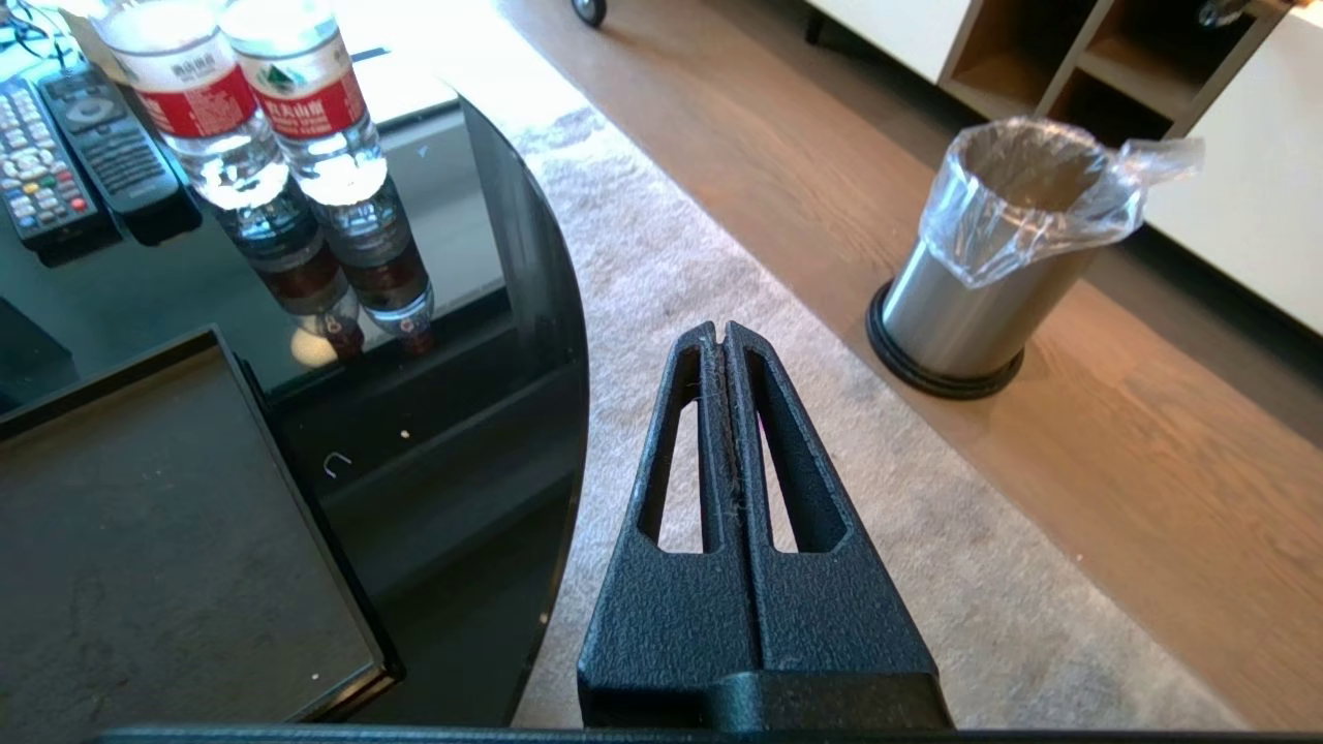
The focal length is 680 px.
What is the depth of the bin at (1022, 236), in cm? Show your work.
Real size ≈ 20.2 cm
Endpoints: (941, 165), (1073, 281)
Size in pixels = √((1073 − 941)² + (281 − 165)²) = 176 px
Distance from the camera = focal length × real size ÷ size in pixels = 680 × 20.2 ÷ 176 = 78.0 cm
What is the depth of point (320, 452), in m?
0.38
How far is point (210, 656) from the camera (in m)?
0.32
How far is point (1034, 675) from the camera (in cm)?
75.2
